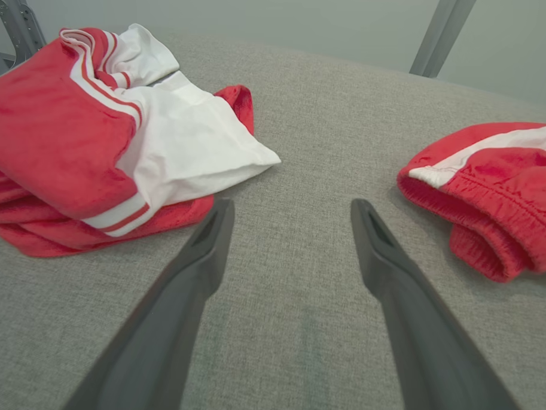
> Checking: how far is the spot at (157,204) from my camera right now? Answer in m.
0.161 m.
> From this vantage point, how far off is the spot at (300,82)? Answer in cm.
It's roughly 29.5 cm from the lens.
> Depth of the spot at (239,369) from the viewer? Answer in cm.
The depth is 14.1 cm.
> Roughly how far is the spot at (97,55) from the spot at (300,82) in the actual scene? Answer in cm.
About 18.2 cm.
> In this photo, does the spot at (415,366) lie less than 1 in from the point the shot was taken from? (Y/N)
N
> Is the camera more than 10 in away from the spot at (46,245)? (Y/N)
N
